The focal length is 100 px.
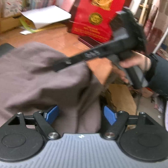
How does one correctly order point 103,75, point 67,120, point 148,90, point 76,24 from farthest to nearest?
point 148,90
point 76,24
point 103,75
point 67,120

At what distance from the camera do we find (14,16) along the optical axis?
1.106ft

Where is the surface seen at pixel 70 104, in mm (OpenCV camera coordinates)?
(-24, 36, 166)

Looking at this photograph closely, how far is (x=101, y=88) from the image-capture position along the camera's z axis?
0.203 m

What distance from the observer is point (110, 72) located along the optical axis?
0.311 metres

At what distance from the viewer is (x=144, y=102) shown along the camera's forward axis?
3.849 feet

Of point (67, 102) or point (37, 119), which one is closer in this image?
point (37, 119)

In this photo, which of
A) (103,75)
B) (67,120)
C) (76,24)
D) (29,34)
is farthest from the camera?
(76,24)

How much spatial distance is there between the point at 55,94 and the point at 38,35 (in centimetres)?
37.0

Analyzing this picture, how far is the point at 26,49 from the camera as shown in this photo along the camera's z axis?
213 mm

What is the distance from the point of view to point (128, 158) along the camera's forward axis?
0.034 metres

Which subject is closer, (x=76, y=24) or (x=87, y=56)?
(x=87, y=56)

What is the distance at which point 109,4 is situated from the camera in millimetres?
339

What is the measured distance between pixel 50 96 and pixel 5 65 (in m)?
0.152

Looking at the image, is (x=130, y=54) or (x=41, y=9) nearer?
(x=130, y=54)

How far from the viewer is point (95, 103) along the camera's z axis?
0.639ft

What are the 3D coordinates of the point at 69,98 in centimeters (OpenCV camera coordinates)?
(-2.5, 2.4, 16.6)

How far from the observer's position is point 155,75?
0.200 m

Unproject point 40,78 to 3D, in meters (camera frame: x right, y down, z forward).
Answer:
(-0.089, -0.011, 0.184)

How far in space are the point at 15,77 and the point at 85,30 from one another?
420 millimetres

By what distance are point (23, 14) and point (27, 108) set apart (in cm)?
57.3

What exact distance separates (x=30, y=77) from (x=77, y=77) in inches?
4.01

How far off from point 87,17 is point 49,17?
23.4 cm
